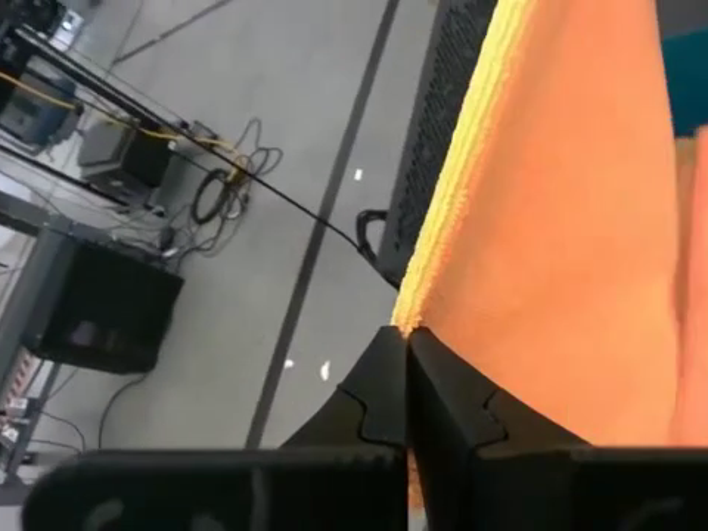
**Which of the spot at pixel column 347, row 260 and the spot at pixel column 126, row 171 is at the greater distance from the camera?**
spot at pixel column 126, row 171

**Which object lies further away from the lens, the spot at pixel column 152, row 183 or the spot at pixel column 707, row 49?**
spot at pixel column 152, row 183

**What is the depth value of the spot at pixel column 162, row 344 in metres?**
2.29

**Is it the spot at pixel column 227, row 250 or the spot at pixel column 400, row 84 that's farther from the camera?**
spot at pixel column 227, row 250

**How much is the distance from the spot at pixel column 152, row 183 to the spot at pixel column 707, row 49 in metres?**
2.71

